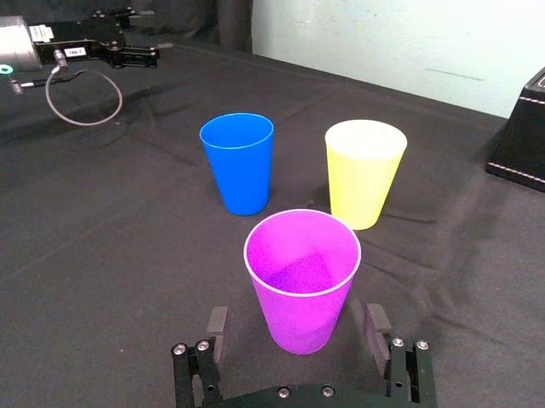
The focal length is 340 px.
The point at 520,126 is 59 millimeters above the table.
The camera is 219 millimeters above the table.
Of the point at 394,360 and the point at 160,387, the point at 394,360 is higher.
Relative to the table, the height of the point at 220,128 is 74 millimeters.
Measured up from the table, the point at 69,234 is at 0 millimeters.
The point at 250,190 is 33 millimeters above the table.
